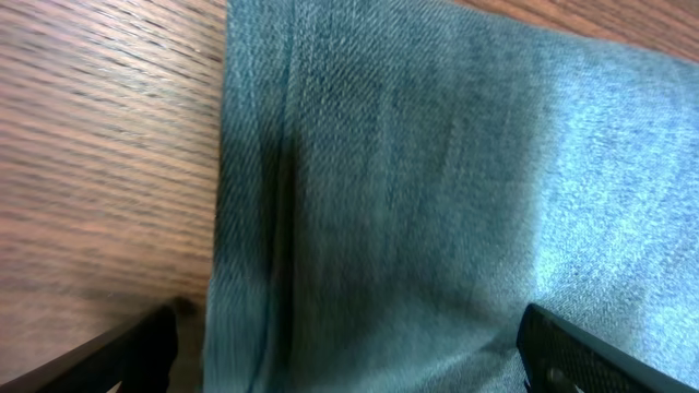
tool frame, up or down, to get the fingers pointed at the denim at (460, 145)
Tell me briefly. Go up.
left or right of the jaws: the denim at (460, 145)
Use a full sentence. Relative to my fingers, the denim at (460, 145) is on my right.
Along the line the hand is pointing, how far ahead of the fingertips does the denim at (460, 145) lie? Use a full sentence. For the fingertips to be even with the denim at (460, 145), the arm must advance 26 mm.
